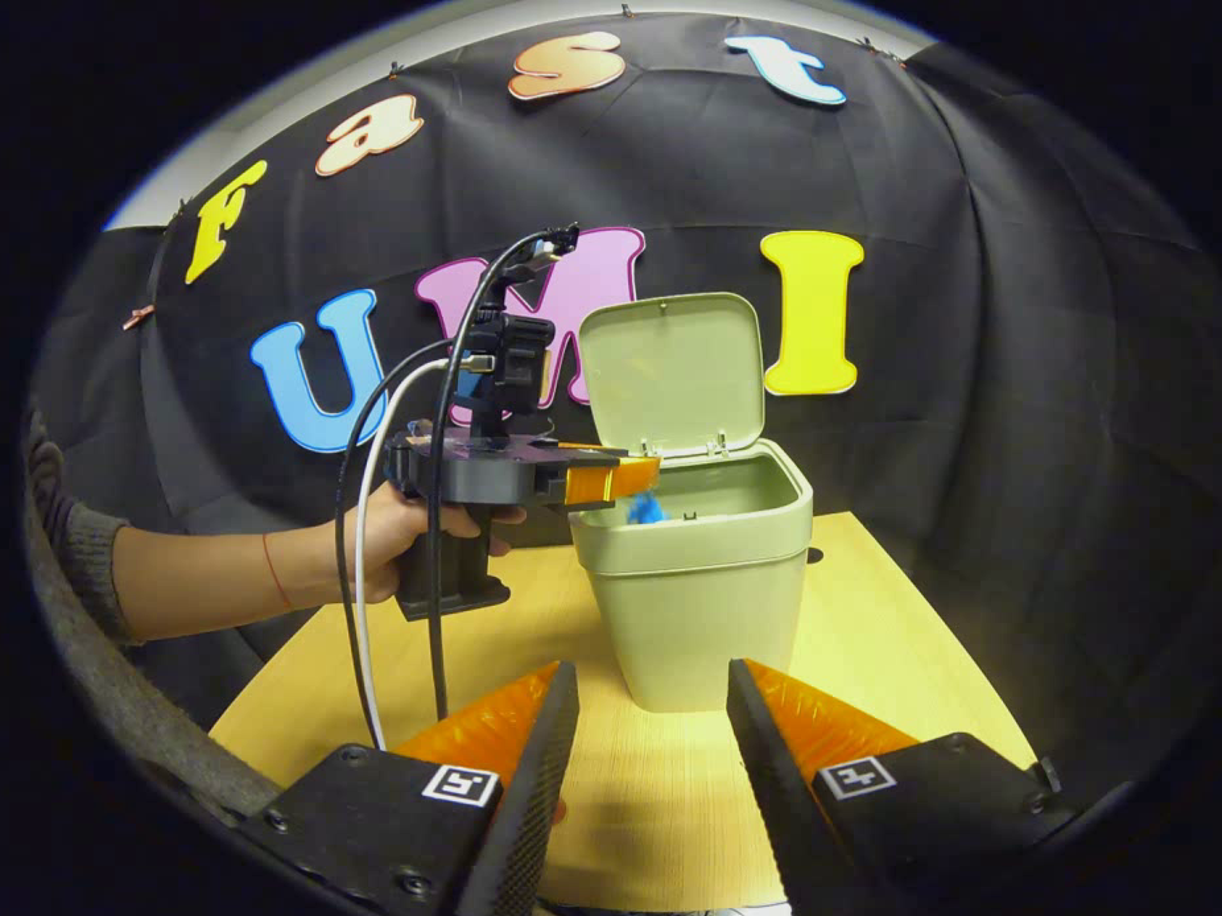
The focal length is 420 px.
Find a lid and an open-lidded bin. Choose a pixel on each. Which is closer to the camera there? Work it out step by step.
Lid: at (669, 347), depth ≈ 42.0 cm
Open-lidded bin: at (698, 576), depth ≈ 32.8 cm
Compare the depths: 32.8 < 42.0
Answer: open-lidded bin
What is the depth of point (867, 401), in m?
0.623
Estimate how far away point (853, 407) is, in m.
0.630
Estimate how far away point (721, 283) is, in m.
0.525
